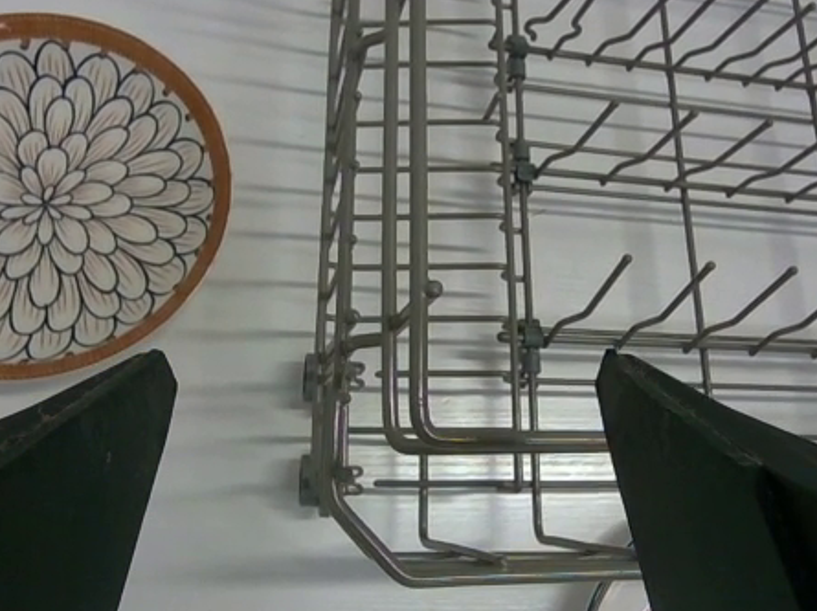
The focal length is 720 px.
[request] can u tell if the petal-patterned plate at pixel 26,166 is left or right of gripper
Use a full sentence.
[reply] Relative to my fingers, the petal-patterned plate at pixel 26,166 is on my left.
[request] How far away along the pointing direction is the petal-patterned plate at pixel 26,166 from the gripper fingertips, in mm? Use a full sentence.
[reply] Measured along the approach axis, the fingertips are short of the petal-patterned plate at pixel 26,166 by 224 mm.
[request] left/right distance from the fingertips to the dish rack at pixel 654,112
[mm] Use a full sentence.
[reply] The arm's lateral step to align the jaws with the dish rack at pixel 654,112 is 174 mm to the right.
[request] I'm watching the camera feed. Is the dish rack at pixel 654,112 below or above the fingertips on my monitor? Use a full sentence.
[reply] The dish rack at pixel 654,112 appears above the fingertips in the image.
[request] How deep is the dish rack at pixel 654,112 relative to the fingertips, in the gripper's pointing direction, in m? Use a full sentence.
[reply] The along-axis distance from the fingertips to the dish rack at pixel 654,112 works out to 0.319 m.
